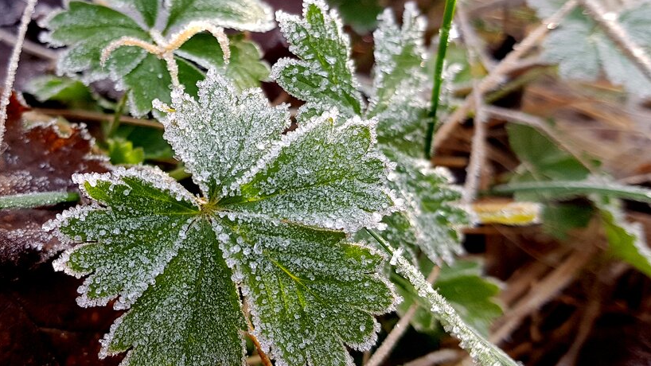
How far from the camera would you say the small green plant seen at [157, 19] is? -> 0.129m
